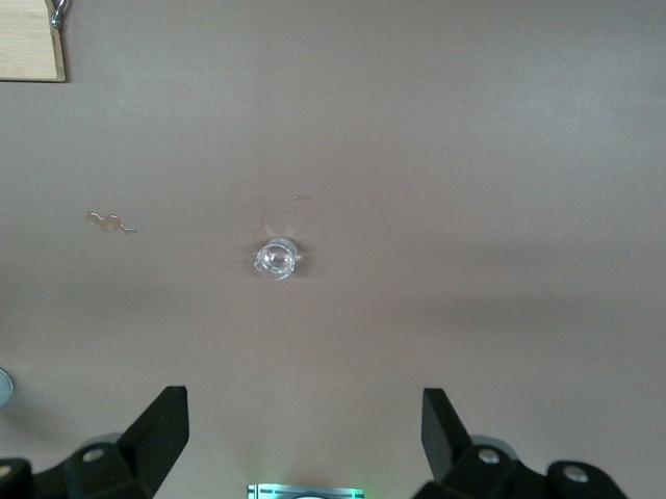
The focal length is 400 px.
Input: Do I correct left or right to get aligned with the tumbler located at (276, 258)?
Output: From what I can see, left.
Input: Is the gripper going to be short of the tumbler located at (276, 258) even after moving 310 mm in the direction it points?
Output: Yes.
